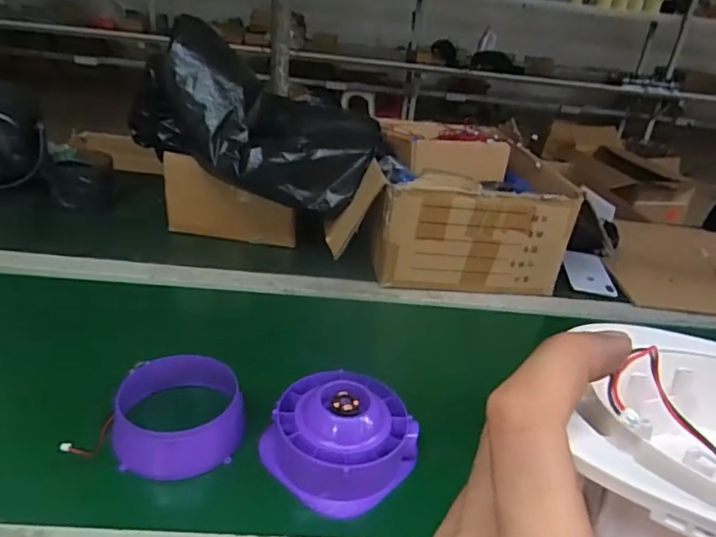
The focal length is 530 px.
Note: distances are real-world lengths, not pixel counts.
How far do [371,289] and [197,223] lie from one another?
0.318m

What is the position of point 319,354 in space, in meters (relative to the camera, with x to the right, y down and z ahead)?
(-0.059, 0.131, 0.804)

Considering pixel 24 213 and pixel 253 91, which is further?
pixel 24 213

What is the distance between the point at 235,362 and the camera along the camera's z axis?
2.712ft

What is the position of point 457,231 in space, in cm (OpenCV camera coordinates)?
(14.6, -5.5, 77.6)

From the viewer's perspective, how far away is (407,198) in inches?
29.24

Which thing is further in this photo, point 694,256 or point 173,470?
point 694,256

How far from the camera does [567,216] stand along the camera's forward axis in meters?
0.776

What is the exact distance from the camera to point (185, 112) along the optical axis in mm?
751

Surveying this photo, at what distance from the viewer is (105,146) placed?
1.915 meters

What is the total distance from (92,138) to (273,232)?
4.488 ft

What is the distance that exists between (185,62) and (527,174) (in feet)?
1.892

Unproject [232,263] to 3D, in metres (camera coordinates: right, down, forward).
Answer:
(-0.215, -0.008, 0.900)

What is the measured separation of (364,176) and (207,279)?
28.1 centimetres

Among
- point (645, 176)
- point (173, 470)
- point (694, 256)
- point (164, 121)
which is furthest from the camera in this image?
point (645, 176)

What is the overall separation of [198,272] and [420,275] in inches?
13.37

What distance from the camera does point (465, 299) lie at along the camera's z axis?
829 millimetres

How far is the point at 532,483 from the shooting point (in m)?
0.113

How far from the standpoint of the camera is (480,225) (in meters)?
0.778

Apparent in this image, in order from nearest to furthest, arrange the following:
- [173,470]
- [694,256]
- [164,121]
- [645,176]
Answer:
[173,470] → [164,121] → [694,256] → [645,176]

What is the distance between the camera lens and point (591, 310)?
0.839m

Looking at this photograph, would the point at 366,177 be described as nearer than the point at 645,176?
Yes

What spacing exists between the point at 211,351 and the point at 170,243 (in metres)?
0.208
